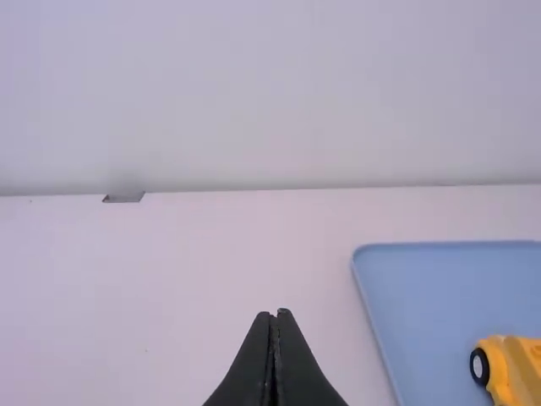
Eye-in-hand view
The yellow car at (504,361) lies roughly 0.262 metres from the fingertips.
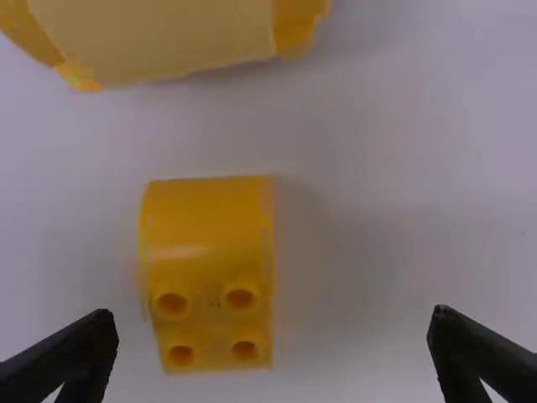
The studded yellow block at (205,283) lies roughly 0.029 metres from the fingertips.
